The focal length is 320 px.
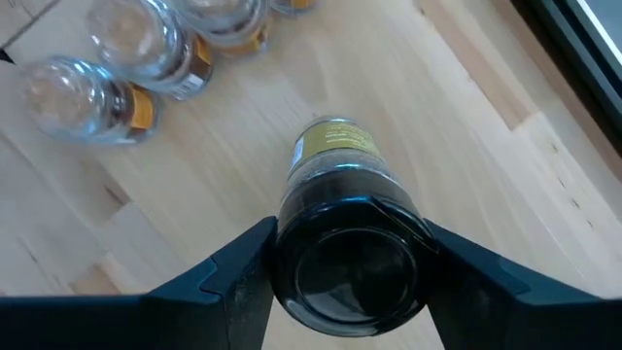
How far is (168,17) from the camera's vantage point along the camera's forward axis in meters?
0.14

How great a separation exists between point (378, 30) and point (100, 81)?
152 mm

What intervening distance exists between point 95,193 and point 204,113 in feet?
0.42

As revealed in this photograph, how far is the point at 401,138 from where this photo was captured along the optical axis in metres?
0.20

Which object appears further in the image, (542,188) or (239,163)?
(542,188)

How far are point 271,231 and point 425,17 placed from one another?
0.701ft

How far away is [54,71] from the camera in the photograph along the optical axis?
136 mm

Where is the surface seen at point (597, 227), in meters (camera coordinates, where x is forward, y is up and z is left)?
(0.242, -0.039, -0.217)

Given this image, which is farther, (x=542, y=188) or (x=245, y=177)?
(x=542, y=188)

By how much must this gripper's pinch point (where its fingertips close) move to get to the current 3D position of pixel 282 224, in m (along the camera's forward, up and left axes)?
(-0.024, 0.006, 0.020)

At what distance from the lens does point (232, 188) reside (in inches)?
7.78

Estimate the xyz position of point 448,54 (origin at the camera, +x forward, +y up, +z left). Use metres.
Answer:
(0.233, 0.090, -0.097)

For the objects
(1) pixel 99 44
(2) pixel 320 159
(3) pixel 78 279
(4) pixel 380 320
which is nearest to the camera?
(4) pixel 380 320

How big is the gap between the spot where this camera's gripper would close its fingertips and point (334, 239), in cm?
3.1

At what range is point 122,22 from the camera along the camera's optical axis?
0.431 ft

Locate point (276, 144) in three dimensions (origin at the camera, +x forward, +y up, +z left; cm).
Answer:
(19.5, 2.0, 2.5)

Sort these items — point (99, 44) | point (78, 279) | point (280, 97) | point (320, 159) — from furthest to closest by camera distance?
point (78, 279), point (280, 97), point (99, 44), point (320, 159)

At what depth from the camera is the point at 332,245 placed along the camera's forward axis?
3.11 inches

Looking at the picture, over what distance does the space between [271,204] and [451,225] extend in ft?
0.38

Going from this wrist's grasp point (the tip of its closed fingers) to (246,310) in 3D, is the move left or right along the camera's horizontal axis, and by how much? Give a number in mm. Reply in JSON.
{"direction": "left", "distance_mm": 26}

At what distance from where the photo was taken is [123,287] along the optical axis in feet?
0.82

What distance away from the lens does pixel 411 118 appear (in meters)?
0.19

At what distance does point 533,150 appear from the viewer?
0.779ft

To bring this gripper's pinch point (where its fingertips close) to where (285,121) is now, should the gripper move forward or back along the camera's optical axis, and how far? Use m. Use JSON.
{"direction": "forward", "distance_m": 0.085}

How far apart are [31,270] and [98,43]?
0.734 feet

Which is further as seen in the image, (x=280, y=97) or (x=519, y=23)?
(x=519, y=23)

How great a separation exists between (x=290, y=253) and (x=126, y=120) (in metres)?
0.13
